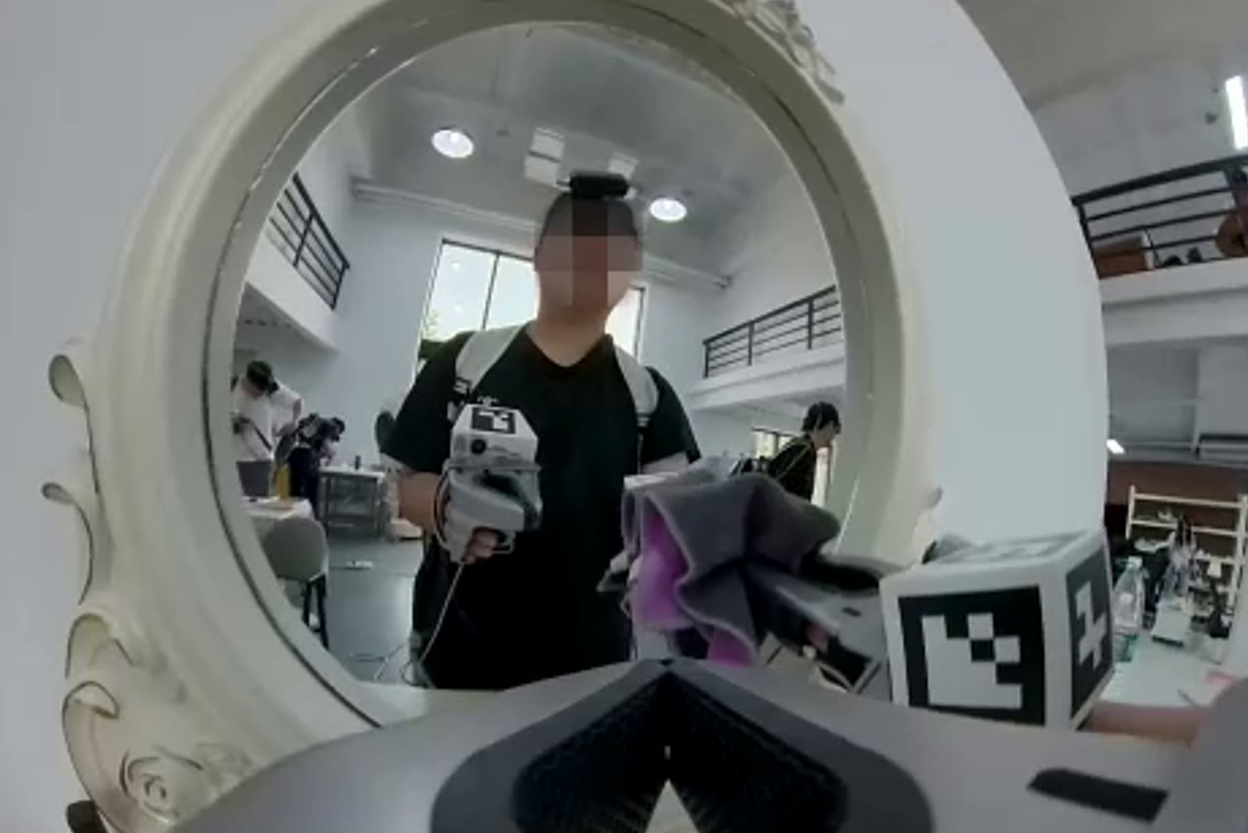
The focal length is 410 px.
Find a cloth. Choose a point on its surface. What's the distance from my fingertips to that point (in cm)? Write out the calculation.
Where the fingertips would meet: at (693, 655), depth: about 11.0 cm
Cloth: at (701, 527), depth: about 23.7 cm
Ahead = object depth - fingertip depth = 23.7 - 11.0 = 12.7 cm
Right of the fingertips: about 1.3 cm
Down from the fingertips: about -1.8 cm
Total distance = sqrt(ahead^2 + right^2 + down^2) = sqrt(12.7^2 + 1.3^2 + (-1.8)^2) = 12.9 cm
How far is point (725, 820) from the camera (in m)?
0.080
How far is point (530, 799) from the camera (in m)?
0.058
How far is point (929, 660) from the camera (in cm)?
12.7
